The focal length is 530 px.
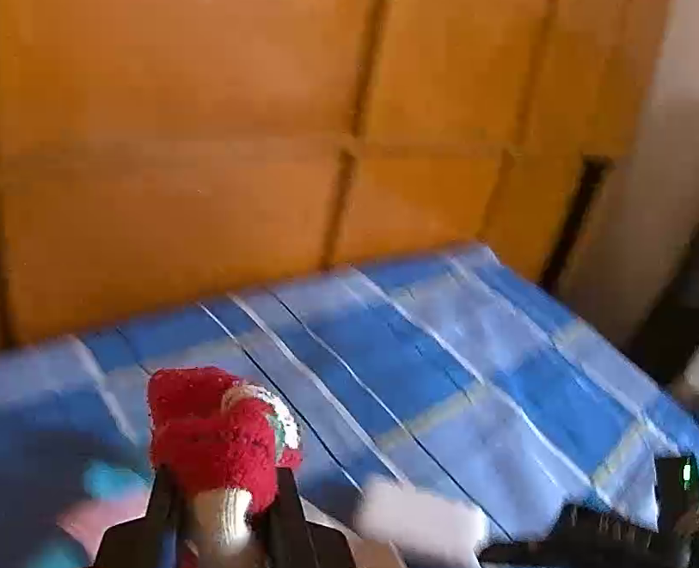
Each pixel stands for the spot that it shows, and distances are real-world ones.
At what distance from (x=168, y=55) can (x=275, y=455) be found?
0.373 metres

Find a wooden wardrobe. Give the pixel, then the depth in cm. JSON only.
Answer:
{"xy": [140, 42], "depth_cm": 36.0}

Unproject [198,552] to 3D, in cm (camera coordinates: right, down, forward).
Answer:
(-2.9, 5.5, 9.5)

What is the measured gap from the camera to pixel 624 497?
453 mm

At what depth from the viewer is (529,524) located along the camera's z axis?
0.396 metres

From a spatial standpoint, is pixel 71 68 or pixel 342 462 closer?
pixel 71 68

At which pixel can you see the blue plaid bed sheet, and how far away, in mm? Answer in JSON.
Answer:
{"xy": [441, 360], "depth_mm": 557}

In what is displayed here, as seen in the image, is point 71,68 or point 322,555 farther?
point 71,68

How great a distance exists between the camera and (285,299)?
57.0 centimetres

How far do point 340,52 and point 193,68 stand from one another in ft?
0.544

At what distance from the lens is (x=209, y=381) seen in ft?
0.435

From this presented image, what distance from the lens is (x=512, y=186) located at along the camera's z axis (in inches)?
36.12

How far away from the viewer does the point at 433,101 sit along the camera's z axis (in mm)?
648

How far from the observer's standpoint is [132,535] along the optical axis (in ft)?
0.260

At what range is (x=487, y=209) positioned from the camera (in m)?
0.895

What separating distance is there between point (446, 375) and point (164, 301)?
0.984 ft

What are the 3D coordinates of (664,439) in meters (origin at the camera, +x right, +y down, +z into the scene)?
(0.407, 0.173, 0.559)

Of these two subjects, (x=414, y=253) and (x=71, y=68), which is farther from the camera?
(x=414, y=253)

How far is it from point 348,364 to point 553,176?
0.745 m
